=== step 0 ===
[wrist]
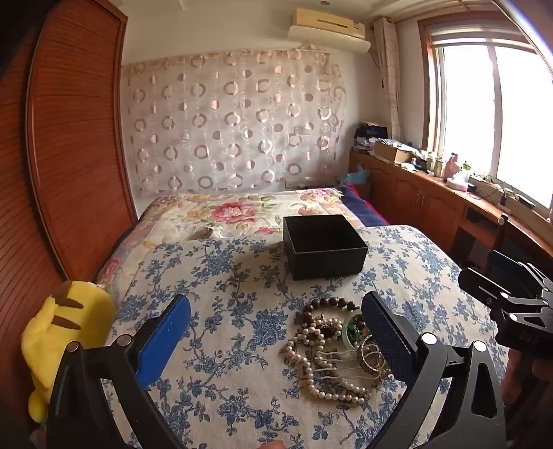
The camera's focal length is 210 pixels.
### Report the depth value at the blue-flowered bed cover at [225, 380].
19.8 cm

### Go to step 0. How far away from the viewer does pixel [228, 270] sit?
37.1 cm

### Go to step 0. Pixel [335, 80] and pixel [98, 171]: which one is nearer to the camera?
Pixel [98, 171]

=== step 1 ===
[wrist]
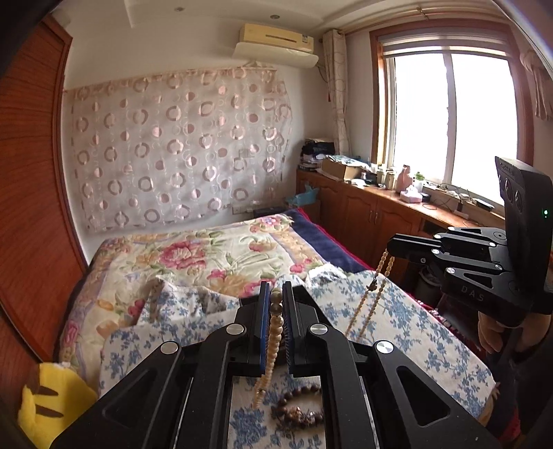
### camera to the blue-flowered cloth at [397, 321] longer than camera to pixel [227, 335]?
Yes

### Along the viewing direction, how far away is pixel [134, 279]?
87.6 cm

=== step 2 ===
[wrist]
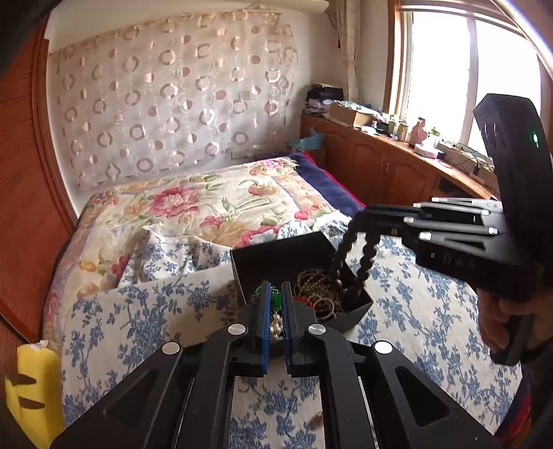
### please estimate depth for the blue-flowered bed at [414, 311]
24.8 cm

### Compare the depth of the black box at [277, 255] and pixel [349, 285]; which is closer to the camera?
Pixel [349, 285]

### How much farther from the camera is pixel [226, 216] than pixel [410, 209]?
74.4 cm

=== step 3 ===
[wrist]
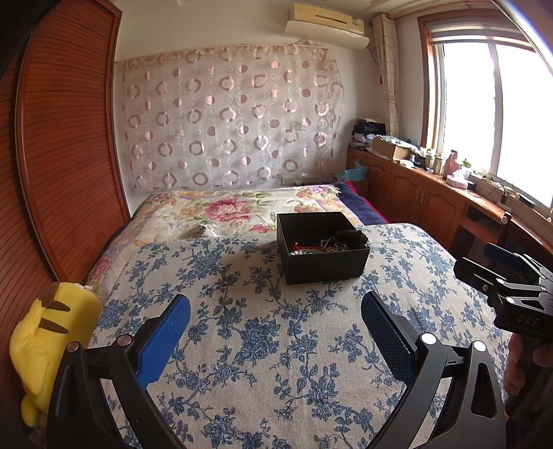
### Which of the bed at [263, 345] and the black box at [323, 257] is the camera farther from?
The black box

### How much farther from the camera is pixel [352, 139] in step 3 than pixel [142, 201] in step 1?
38.4 cm

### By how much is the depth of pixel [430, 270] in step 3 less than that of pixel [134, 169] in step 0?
147.9 cm

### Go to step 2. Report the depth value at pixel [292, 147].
182.4 cm

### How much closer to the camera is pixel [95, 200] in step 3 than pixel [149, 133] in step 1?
73.8 cm

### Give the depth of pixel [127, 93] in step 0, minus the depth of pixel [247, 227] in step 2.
55.7 cm

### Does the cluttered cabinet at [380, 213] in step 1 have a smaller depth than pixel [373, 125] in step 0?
Yes

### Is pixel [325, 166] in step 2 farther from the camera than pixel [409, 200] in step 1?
Yes

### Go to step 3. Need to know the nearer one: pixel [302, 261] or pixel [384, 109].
Pixel [302, 261]

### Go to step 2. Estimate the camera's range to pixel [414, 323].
23.4 cm

